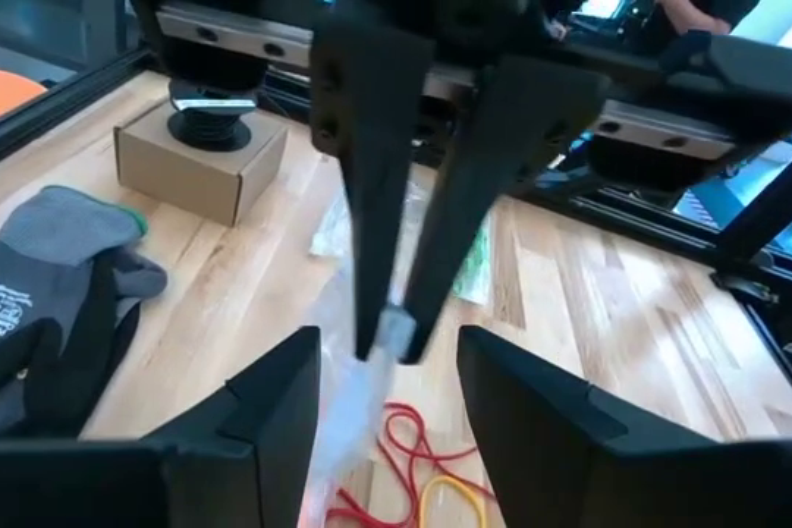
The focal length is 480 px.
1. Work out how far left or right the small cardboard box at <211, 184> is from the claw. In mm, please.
left 119 mm
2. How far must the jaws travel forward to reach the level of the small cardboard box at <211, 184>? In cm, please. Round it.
approximately 27 cm
